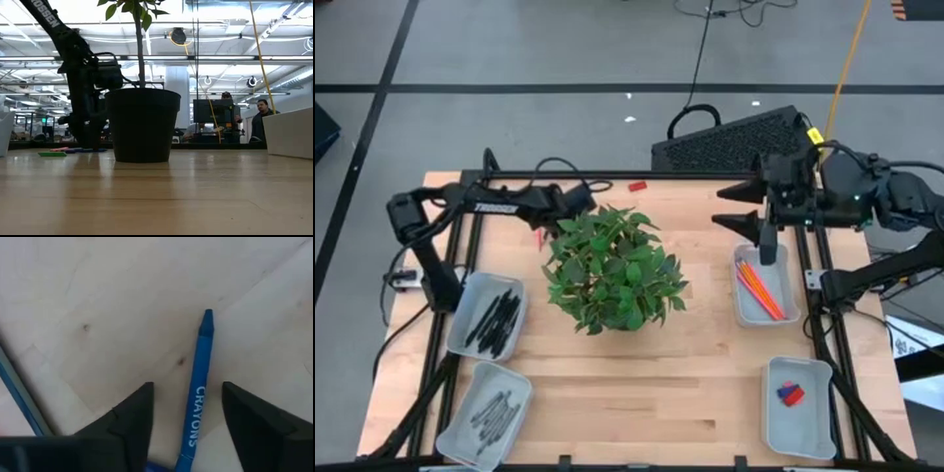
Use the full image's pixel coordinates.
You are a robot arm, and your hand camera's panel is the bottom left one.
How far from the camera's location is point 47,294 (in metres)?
0.097

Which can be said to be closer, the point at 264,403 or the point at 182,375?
the point at 264,403

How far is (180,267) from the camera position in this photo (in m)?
0.092

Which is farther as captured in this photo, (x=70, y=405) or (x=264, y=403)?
(x=70, y=405)

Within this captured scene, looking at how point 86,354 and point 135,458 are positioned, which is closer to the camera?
point 135,458

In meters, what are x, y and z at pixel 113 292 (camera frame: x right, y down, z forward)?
(-0.019, -0.028, 0.096)

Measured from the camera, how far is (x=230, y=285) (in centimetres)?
9.2

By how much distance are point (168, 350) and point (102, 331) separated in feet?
0.105

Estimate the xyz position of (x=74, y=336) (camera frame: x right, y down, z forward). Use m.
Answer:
(-0.038, -0.008, 0.100)

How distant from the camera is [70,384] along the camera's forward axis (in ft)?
0.340

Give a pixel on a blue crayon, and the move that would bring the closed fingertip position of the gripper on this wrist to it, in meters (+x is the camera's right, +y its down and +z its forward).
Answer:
(202, 361), offset (0.004, -0.017, -0.013)

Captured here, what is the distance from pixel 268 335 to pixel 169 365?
48 millimetres

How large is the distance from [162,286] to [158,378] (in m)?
0.043

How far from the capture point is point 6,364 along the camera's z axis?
4.01 inches

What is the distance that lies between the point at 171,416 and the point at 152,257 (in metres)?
0.075

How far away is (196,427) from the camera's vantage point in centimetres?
10.0

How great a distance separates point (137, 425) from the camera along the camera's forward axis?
7.2 centimetres

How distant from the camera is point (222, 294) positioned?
0.306ft
